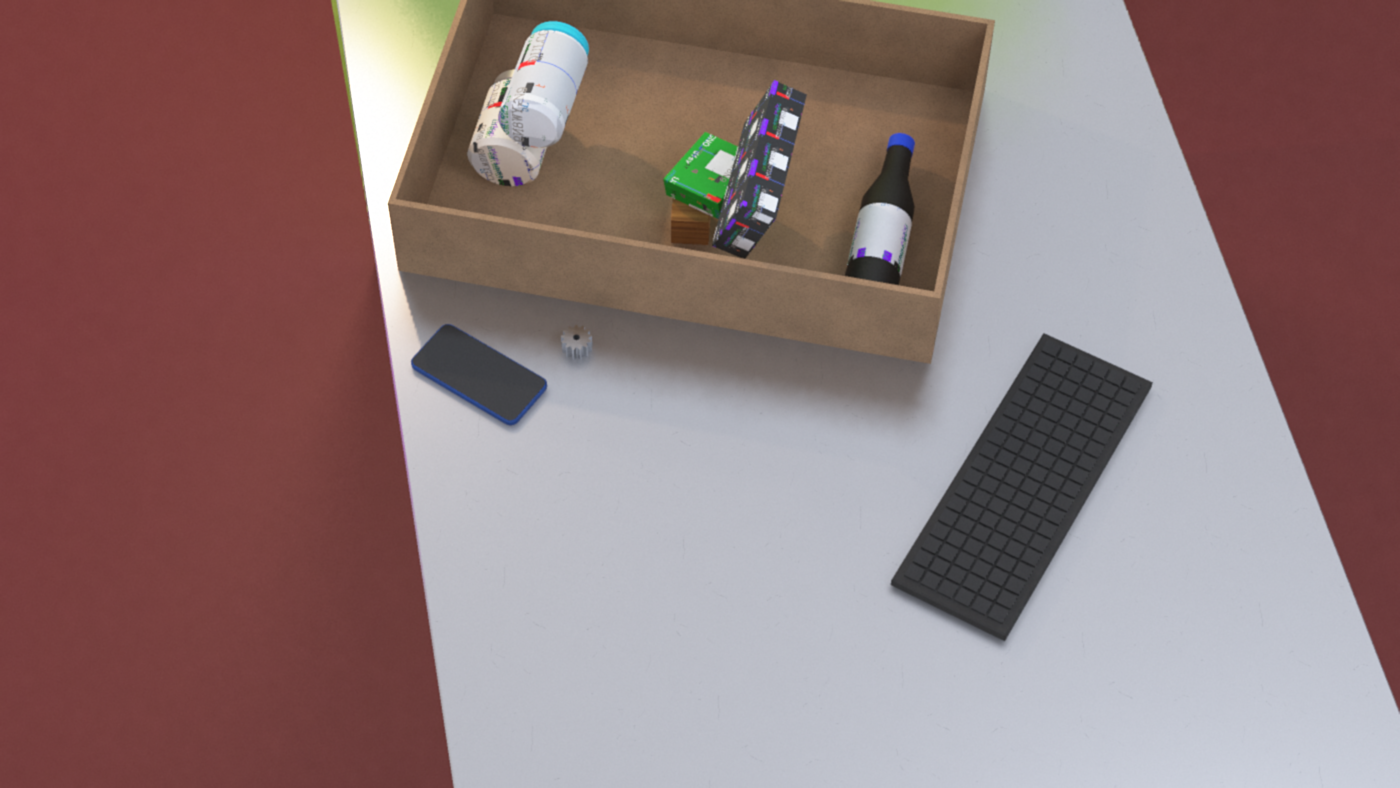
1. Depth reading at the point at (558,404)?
about 2.67 m
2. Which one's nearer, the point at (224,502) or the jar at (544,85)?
the jar at (544,85)
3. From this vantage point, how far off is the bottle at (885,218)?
about 2.73 m
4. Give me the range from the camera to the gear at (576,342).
about 2.69 m
